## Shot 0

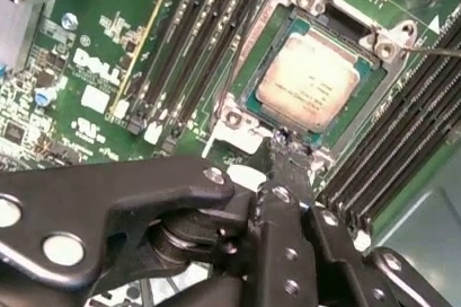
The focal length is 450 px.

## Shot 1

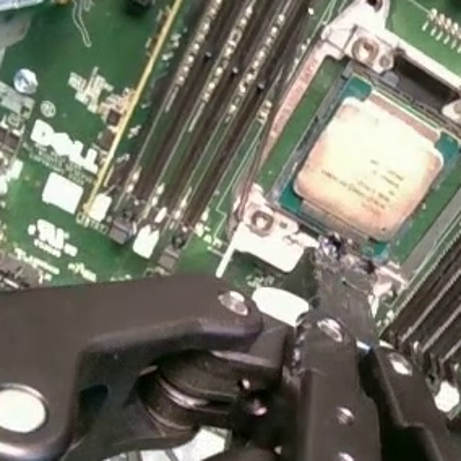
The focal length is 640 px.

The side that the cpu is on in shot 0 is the right.
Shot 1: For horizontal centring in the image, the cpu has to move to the left.
